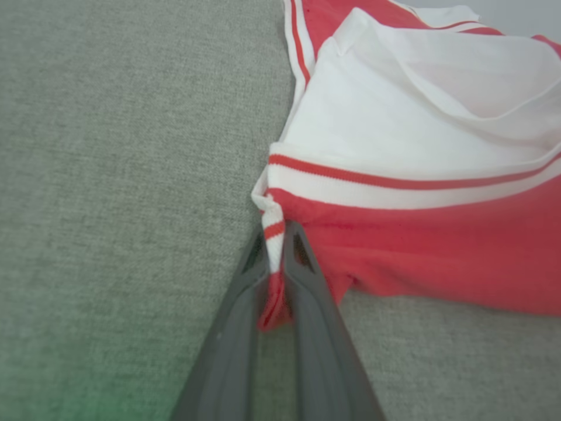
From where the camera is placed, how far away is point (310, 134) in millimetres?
121

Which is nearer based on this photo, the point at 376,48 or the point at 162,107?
the point at 162,107

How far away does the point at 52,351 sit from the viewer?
2.74 inches

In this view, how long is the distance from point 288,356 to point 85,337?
59mm

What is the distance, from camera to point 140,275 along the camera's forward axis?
0.272 feet

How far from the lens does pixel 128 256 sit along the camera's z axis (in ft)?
0.277

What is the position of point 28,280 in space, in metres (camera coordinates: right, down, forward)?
(-0.072, 0.020, 0.075)

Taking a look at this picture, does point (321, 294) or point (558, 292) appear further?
point (558, 292)

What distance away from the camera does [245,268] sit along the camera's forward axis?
3.13 inches

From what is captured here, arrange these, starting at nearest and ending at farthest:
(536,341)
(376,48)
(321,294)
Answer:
1. (321,294)
2. (536,341)
3. (376,48)

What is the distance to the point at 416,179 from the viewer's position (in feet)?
0.397

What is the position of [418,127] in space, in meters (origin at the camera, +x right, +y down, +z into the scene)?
(0.068, -0.041, 0.140)

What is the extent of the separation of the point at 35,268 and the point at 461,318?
0.145 meters

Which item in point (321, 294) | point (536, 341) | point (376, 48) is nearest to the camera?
point (321, 294)

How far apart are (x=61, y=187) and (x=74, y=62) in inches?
2.42

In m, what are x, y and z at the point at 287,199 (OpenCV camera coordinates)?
(0.003, -0.004, 0.102)

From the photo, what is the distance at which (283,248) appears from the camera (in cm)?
8.6

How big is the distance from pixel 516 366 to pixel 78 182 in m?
0.172

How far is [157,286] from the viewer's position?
0.272ft

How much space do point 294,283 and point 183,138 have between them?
71mm

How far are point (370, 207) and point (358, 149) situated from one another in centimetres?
2.9

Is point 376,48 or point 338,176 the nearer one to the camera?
point 338,176

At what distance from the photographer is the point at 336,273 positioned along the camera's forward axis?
0.305 feet
